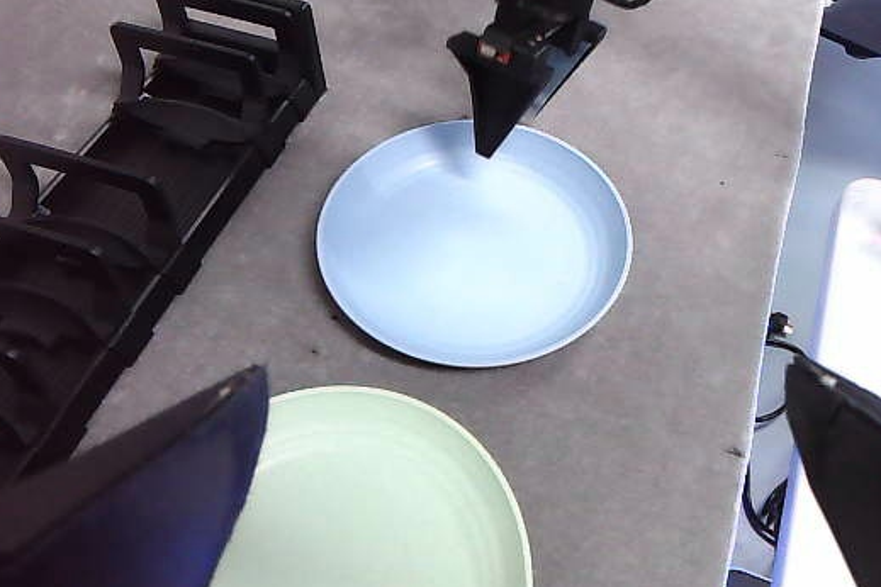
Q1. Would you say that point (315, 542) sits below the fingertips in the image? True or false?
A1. True.

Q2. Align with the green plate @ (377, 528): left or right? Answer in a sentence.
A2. For the green plate @ (377, 528), it's left.

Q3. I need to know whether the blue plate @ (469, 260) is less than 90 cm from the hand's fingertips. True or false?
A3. true

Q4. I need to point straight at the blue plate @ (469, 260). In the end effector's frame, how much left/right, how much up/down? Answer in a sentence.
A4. Move the gripper 3.9 cm left and 12.2 cm down.

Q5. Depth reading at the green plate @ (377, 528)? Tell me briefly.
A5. Looks like 39.2 cm.

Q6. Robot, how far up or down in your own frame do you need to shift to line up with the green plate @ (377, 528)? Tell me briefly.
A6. Looks like 20.7 cm down.

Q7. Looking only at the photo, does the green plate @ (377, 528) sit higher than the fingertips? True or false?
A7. False.

